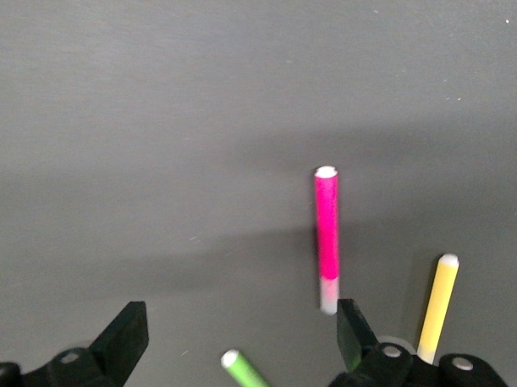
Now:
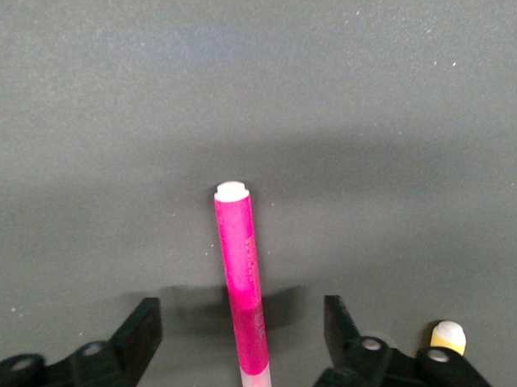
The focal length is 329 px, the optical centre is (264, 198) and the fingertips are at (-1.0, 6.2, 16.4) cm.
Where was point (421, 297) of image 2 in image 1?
[432, 238]
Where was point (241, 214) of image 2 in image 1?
[331, 185]
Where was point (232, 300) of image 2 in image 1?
[319, 239]
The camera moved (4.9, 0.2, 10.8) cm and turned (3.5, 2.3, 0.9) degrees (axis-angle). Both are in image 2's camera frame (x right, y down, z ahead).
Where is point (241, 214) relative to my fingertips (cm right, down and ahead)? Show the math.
In image 1: (331, 185)
Lens distortion: small
Without the rotation = (331, 185) rotated by (-3.5, -2.3, -0.9) degrees = (317, 204)
Disparity in x = 317 − 241 = 76 px
Pixels from centre = 317 − 264 = 53 px
Depth = (focal length × move right − pixels from centre × move ahead) ÷ disparity = (329 × 4.9 − 53 × 10.8) ÷ 76 = (1612.1 − 572.4) ÷ 76 = 1039.7 ÷ 76 = 13.7 cm
Right of the camera = (x − centre x) × depth ÷ focal length = (241 − 264) × 13.7 ÷ 329 = -1.0 cm
Down from the camera = (y − centre y) × depth ÷ focal length = (214 − 198) × 13.7 ÷ 329 = 0.7 cm
Offset = (right, down, depth) − fingertips = (-1.0, 0.7, 13.7) − (-1.0, 6.2, 16.4) = (0.0, -5.5, -2.7) cm
Would the fingertips close on that exact spot? no
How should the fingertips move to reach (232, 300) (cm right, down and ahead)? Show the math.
In image 1: (319, 239)
Lens distortion: small
Without the rotation = (319, 239) rotated by (-3.5, -2.3, -0.9) degrees = (307, 259)
Disparity in x = 307 − 232 = 75 px
Pixels from centre = 307 − 264 = 43 px
Depth = (focal length × move right − pixels from centre × move ahead) ÷ disparity = (329 × 4.9 − 43 × 10.8) ÷ 75 = (1612.1 − 464.4) ÷ 75 = 1147.7 ÷ 75 = 15.3 cm
Right of the camera = (x − centre x) × depth ÷ focal length = (232 − 264) × 15.3 ÷ 329 = -1.5 cm
Down from the camera = (y − centre y) × depth ÷ focal length = (300 − 198) × 15.3 ÷ 329 = 4.7 cm
Offset = (right, down, depth) − fingertips = (-1.5, 4.7, 15.3) − (-1.0, 6.2, 16.4) = (-0.5, -1.5, -1.1) cm
Would the fingertips close on that exact spot? maybe
